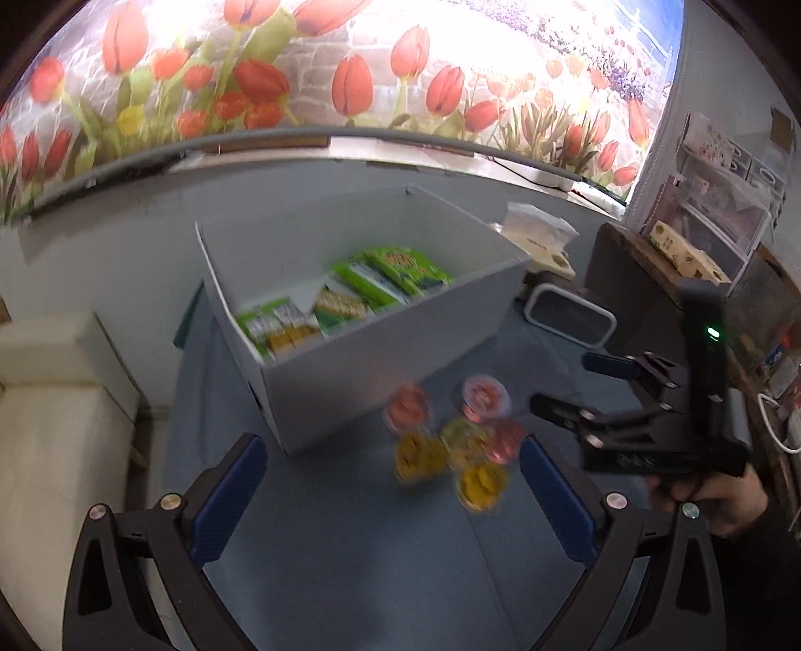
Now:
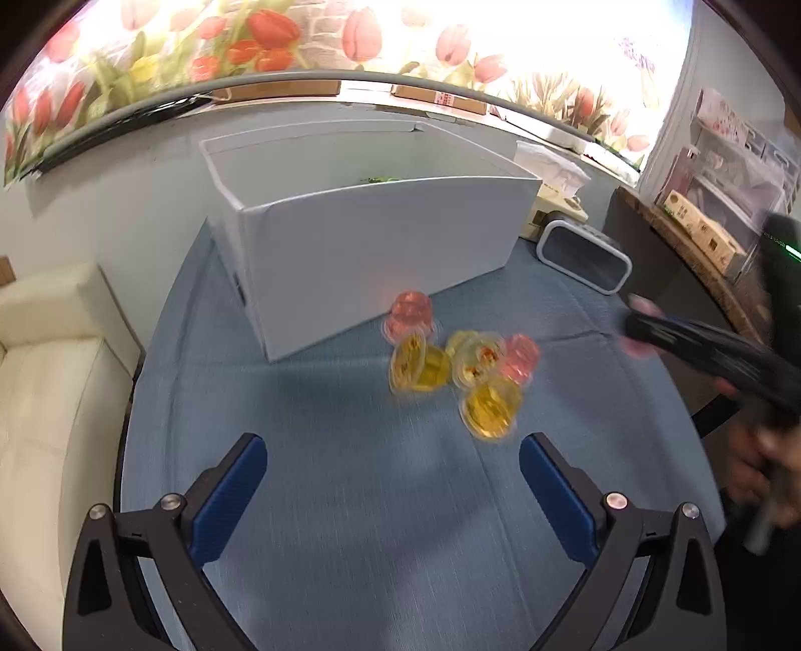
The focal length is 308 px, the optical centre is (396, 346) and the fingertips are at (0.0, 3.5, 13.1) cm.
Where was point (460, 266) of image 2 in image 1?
[452, 347]
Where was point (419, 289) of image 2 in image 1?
[416, 377]
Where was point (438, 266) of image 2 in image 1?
[434, 356]
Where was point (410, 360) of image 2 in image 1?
[412, 455]
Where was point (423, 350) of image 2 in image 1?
[423, 447]
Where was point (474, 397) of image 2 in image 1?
[466, 477]
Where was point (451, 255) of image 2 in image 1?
[446, 345]
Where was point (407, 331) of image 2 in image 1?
[407, 428]
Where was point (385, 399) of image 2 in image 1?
[391, 484]
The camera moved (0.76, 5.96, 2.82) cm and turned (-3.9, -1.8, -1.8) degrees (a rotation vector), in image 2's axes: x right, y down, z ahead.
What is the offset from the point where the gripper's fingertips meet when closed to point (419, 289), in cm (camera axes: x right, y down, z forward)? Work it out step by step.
In image 1: (416, 377)
Lens distortion: small
Corrected for the turn = (416, 377) rotated by (3.9, 1.8, 1.8) degrees = (425, 357)
Parallax in y = 357 - 289 = 68 px
Pixels from centre = 357 - 346 = 11 px
Depth = (focal length * move down - pixels from centre * move ahead) / parallax = (308 * 5.96 - 11 * 2.82) / 68 = (1835.68 - 31.02) / 68 = 1804.66 / 68 = 26.5 cm
Right of the camera = (x - centre x) * depth / focal length = (419 - 396) * 26.5 / 308 = 2.0 cm
Down from the camera = (y - centre y) * depth / focal length = (289 - 346) * 26.5 / 308 = -4.9 cm
From the fingertips = (right, down, depth) - fingertips = (2.0, -4.9, 26.5) - (0.0, 3.5, 13.1) = (2.0, -8.4, 13.4) cm
Is that point where the fingertips would close? no
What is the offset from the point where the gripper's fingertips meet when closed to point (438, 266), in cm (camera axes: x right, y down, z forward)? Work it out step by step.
In image 1: (434, 356)
Lens distortion: small
Corrected for the turn = (434, 356) rotated by (3.9, 1.8, 1.8) degrees = (444, 336)
Parallax in y = 336 - 266 = 70 px
Pixels from centre = 336 - 346 = -10 px
Depth = (focal length * move down - pixels from centre * move ahead) / parallax = (308 * 5.96 - (-10) * 2.82) / 70 = (1835.68 - (-28.2)) / 70 = 1863.88 / 70 = 26.6 cm
Right of the camera ~ 3.8 cm
Down from the camera ~ -7.2 cm
From the fingertips = (right, down, depth) - fingertips = (3.8, -7.2, 26.6) - (0.0, 3.5, 13.1) = (3.8, -10.7, 13.5) cm
Is that point where the fingertips would close? no
